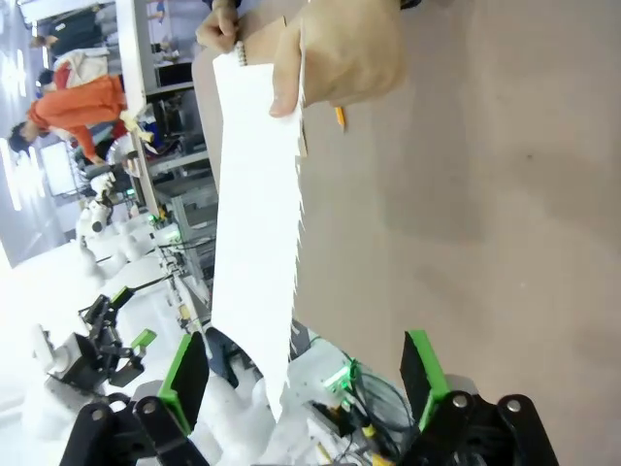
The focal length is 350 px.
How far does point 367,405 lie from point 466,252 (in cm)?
71.3

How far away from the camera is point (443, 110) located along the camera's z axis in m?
0.28

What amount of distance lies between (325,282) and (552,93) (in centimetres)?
43.2

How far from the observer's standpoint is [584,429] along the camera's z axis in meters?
0.23

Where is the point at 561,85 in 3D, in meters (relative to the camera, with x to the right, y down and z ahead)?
(0.178, -0.110, 0.189)

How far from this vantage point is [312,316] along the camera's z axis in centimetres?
64.8

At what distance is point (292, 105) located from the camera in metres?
0.21

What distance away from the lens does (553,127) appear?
0.680ft

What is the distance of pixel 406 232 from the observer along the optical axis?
0.38 m

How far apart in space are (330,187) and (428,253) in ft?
0.55

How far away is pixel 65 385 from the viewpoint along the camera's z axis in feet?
1.27

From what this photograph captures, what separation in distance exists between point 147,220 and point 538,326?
2.63 meters

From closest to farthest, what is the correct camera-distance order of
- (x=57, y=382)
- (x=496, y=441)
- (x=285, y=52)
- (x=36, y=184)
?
(x=496, y=441) < (x=285, y=52) < (x=57, y=382) < (x=36, y=184)

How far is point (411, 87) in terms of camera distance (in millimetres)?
304

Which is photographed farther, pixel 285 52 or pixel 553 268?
pixel 553 268

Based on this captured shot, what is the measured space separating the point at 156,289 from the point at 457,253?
2.83 meters

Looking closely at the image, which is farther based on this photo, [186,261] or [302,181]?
[186,261]

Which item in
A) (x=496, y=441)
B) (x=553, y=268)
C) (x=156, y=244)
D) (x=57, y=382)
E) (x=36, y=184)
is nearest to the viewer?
(x=496, y=441)

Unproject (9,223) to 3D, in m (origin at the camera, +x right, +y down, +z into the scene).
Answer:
(-3.801, -0.206, 3.251)

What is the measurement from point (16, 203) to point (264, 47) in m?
4.76

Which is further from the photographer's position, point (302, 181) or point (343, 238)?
point (302, 181)

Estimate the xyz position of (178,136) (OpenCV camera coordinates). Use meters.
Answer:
(-1.350, -1.046, 3.285)

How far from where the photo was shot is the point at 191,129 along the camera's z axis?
10.958 feet
